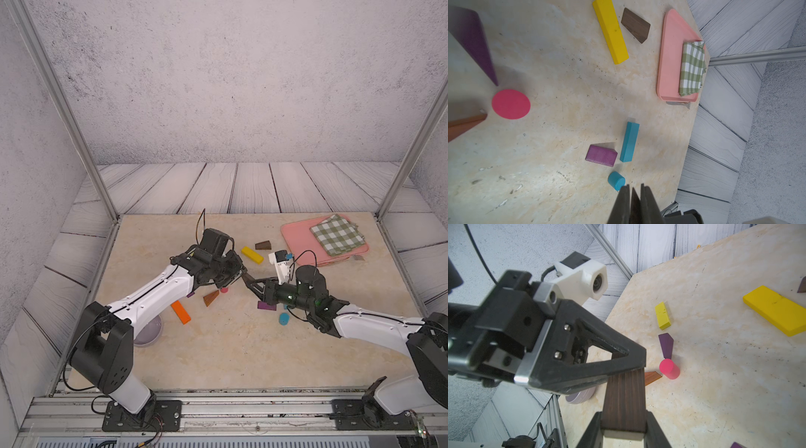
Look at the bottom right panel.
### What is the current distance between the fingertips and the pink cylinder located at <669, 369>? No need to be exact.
~16 cm.

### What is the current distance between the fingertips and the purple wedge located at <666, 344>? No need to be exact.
~20 cm.

